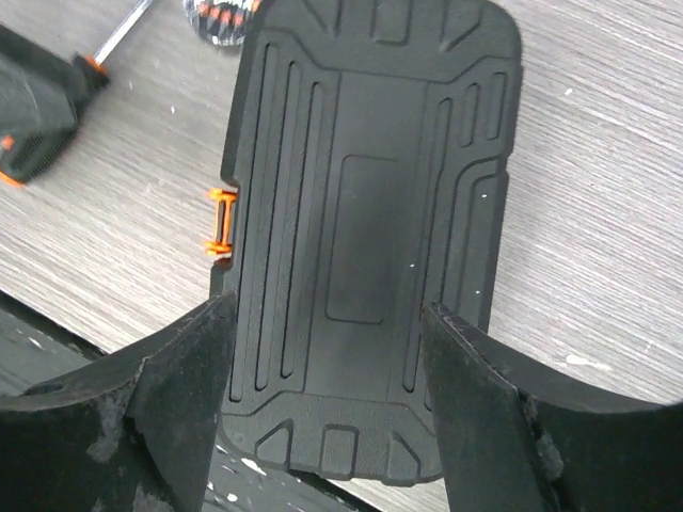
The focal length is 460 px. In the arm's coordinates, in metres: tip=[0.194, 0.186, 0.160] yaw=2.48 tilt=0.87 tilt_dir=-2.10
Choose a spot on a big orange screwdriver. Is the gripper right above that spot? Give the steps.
Big orange screwdriver: at (29, 152)
Where the gripper would land: (354, 288)
Gap right in the image ≈ -0.214 m
Gap up in the image ≈ 0.081 m
Image right, in the arm's axes = (cos(yaw), sin(yaw)) = (cos(2.48), sin(2.48)) = (-0.789, 0.614)
Image up, in the arm's axes = (-sin(yaw), cos(yaw)) = (-0.614, -0.789)
Move = gap right × image right + gap up × image up = -0.214 × (-0.789, 0.614) + 0.081 × (-0.614, -0.789) = (0.119, -0.195) m
New position = tip + move = (0.194, 0.186) + (0.119, -0.195) = (0.313, -0.009) m
Length of the move = √(0.119² + (-0.195)²) = 0.228 m
Lined up (within 0.02 m)? 0.228 ≥ 0.02, so no
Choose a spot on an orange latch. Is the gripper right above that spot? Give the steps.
Orange latch: at (224, 196)
Where the gripper would land: (354, 288)
Gap right in the image ≈ -0.070 m
Gap up in the image ≈ 0.047 m
Image right, in the arm's axes = (cos(yaw), sin(yaw)) = (cos(2.48), sin(2.48)) = (-0.789, 0.614)
Image up, in the arm's axes = (-sin(yaw), cos(yaw)) = (-0.614, -0.789)
Move = gap right × image right + gap up × image up = -0.070 × (-0.789, 0.614) + 0.047 × (-0.614, -0.789) = (0.026, -0.080) m
New position = tip + move = (0.194, 0.186) + (0.026, -0.080) = (0.220, 0.106) m
Length of the move = √(0.026² + (-0.080)²) = 0.084 m
Lined up (within 0.02 m)? 0.084 ≥ 0.02, so no
